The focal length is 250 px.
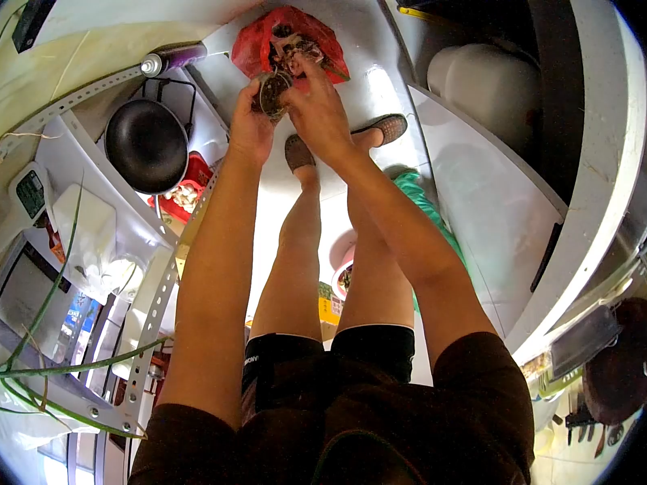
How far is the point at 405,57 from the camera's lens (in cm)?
60.6

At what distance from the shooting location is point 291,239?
62.7cm

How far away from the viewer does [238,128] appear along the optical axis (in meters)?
0.29

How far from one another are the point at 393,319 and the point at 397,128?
0.62m

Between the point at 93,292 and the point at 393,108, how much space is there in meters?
1.05

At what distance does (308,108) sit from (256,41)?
0.40 meters

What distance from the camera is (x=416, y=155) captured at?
87.8cm

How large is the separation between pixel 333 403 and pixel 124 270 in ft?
1.77

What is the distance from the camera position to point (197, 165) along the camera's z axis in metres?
0.70

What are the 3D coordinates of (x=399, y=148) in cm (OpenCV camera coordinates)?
(29.1, -35.2, 86.5)

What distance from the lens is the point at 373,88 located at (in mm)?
704

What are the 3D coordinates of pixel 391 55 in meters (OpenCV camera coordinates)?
(0.234, -0.599, 0.615)

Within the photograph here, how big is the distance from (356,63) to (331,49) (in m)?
0.14

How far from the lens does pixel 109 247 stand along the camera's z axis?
35.4 centimetres

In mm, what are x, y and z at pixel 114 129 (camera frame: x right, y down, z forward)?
(-653, -350, 509)

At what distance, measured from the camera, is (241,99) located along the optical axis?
0.28m

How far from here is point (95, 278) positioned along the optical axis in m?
0.39
